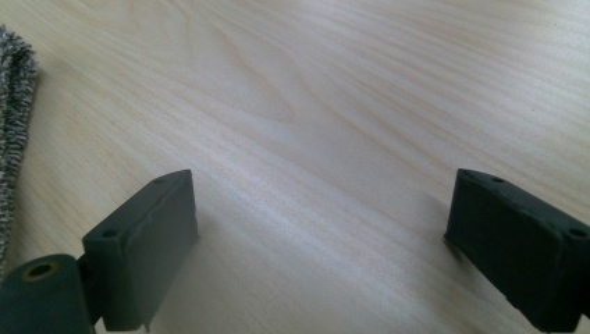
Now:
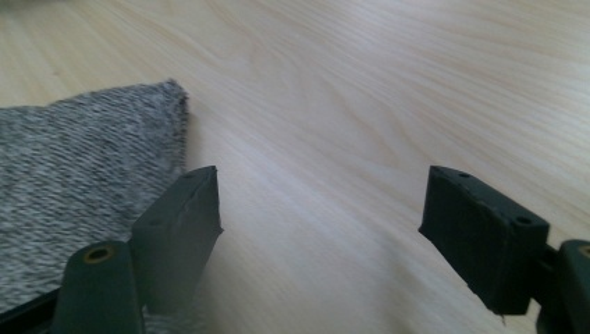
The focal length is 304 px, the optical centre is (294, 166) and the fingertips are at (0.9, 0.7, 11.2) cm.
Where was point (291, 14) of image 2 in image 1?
out of view
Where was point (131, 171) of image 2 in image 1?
out of view
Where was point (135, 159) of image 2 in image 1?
out of view
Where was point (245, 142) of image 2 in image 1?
[110, 104]
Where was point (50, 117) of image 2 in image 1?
out of view
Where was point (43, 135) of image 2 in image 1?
out of view
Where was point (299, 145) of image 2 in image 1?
[176, 103]
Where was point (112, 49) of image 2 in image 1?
out of view
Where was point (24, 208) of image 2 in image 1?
out of view
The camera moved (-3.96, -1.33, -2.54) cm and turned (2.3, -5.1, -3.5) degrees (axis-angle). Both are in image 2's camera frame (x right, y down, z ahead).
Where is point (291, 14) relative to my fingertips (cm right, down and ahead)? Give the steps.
Match in image 1: out of view, so can't triangulate
Estimated depth ≈ 21.9 cm
Right of the camera = (x - centre x) × depth / focal length = (291 - 294) × 21.9 / 304 = -0.2 cm
Down from the camera = (y - centre y) × depth / focal length = (14 - 166) × 21.9 / 304 = -10.9 cm
Offset = (right, down, depth) - fingertips = (-0.2, -10.9, 21.9) - (0.9, 0.7, 11.2) = (-1.1, -11.6, 10.7) cm
Is that point where the fingertips would close? no
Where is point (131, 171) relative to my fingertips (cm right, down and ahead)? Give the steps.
Match in image 1: out of view, so can't triangulate
Estimated depth ≈ 13.1 cm
Right of the camera = (x - centre x) × depth / focal length = (131 - 294) × 13.1 / 304 = -7.0 cm
Down from the camera = (y - centre y) × depth / focal length = (171 - 166) × 13.1 / 304 = 0.2 cm
Offset = (right, down, depth) - fingertips = (-7.0, 0.2, 13.1) - (0.9, 0.7, 11.2) = (-7.9, -0.5, 1.9) cm
Is that point where the fingertips would close? no
